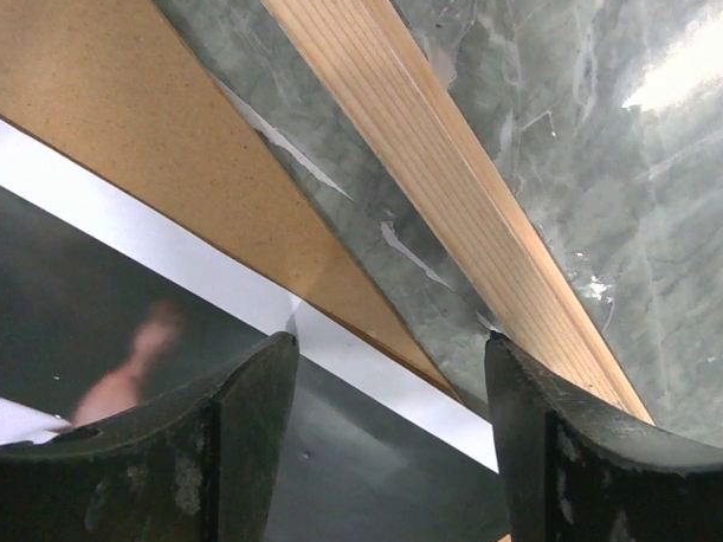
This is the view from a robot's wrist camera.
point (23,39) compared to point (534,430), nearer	point (534,430)
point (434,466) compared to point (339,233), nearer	point (339,233)
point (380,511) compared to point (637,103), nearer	point (637,103)
